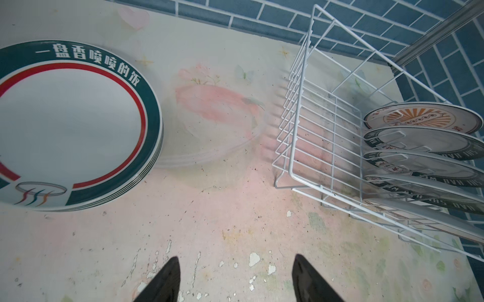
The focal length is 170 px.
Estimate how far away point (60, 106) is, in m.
0.22
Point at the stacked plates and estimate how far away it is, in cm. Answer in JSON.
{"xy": [79, 125], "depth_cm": 22.2}
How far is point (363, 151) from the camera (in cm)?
42.8
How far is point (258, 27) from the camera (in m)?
0.43
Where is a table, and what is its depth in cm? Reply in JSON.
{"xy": [209, 222], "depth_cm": 26.8}
